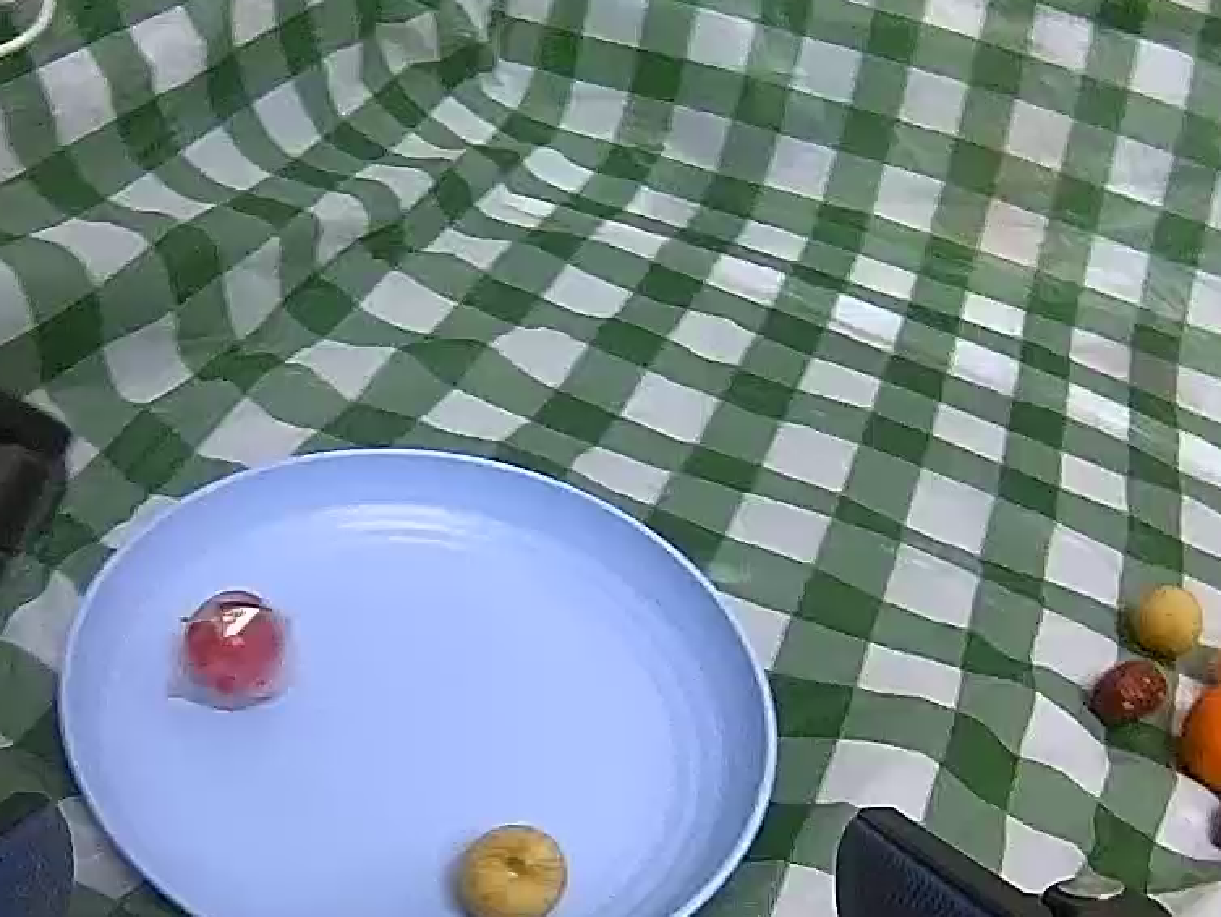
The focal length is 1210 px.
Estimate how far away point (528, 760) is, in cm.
34.2
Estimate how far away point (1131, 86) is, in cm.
55.6
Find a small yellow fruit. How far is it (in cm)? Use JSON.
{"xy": [515, 872], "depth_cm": 29.1}
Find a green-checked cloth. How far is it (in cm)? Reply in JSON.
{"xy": [983, 81], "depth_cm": 58.8}
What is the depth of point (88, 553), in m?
0.383
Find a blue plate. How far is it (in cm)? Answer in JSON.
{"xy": [497, 653], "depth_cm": 37.1}
